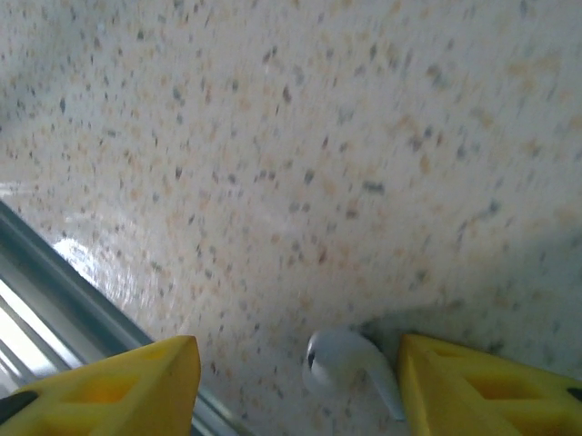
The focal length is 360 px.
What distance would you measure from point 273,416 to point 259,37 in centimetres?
11.8

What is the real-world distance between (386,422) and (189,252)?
8.1 cm

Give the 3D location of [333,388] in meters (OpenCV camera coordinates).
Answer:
(0.012, 0.048, 0.103)

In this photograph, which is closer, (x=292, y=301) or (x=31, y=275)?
(x=292, y=301)

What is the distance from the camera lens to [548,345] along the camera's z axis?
0.259 ft

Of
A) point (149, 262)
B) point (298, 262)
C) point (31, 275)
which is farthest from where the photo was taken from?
point (31, 275)

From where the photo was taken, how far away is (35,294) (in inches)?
6.86

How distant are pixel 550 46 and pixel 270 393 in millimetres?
119

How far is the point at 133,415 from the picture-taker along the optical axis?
2.28 inches

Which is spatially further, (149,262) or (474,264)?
(149,262)

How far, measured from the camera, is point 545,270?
7.6cm

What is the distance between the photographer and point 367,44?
84 millimetres

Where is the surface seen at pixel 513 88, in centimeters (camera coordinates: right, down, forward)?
(4.6, -2.7, 7.3)

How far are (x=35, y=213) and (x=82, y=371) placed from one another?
0.12 meters

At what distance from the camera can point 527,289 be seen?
0.258ft

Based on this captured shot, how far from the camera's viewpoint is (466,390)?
0.205 feet

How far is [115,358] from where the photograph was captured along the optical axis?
0.08 meters

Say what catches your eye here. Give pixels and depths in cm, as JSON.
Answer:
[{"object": "earbud", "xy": [342, 359], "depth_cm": 9.6}, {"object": "speckled table", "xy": [318, 154], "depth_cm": 9.4}]
